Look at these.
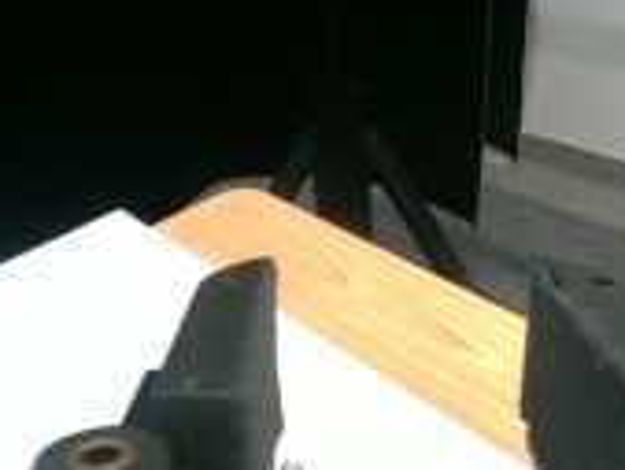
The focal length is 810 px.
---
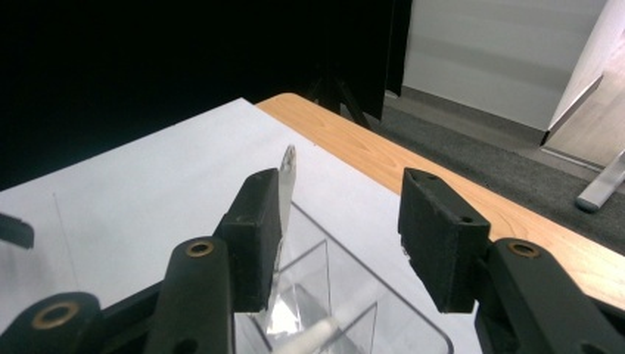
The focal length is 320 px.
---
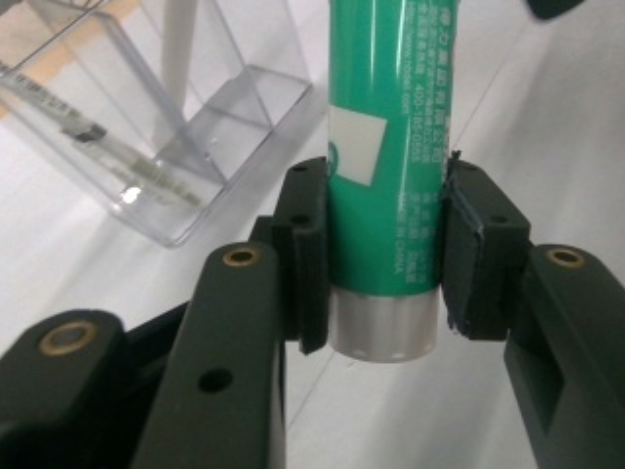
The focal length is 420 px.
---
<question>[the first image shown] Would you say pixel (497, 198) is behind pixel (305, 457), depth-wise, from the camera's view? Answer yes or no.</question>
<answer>Yes</answer>
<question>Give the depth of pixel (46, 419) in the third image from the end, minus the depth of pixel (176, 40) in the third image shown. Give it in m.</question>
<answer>0.195</answer>
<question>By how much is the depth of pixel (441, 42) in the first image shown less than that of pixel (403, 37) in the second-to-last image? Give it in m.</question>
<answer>0.499</answer>
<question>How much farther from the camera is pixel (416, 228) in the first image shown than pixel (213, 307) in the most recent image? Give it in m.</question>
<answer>1.362</answer>
